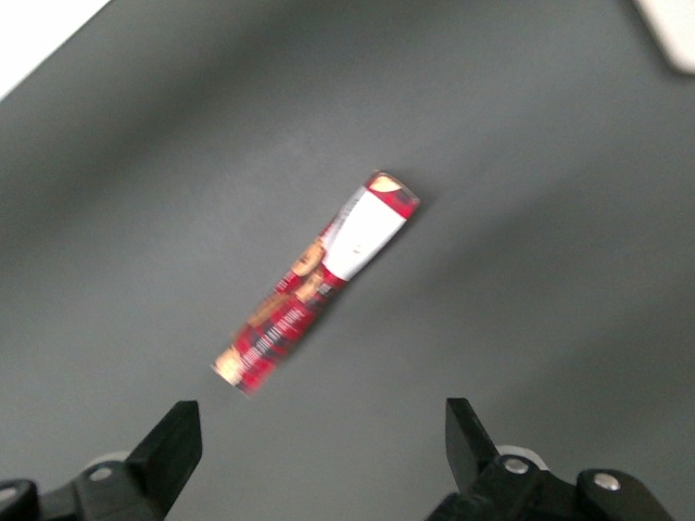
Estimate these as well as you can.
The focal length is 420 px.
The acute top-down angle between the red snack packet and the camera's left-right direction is 50 degrees.
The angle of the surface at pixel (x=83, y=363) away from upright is 90 degrees.
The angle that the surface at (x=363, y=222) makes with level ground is 13 degrees.
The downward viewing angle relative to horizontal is 81 degrees.
